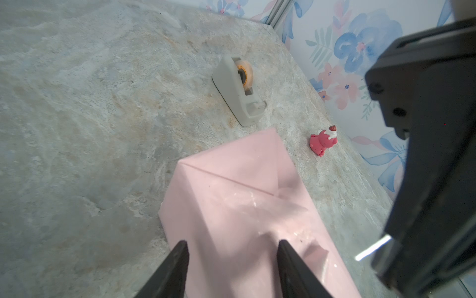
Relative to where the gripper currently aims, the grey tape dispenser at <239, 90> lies 0.3 inches to the right and 1.8 inches up.
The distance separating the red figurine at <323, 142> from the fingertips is 13.1 inches.
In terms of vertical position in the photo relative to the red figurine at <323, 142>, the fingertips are further down.
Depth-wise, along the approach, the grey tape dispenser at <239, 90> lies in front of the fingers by 9.4 inches.
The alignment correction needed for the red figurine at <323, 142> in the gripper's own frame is 7.5 inches to the right and 2.3 inches down.
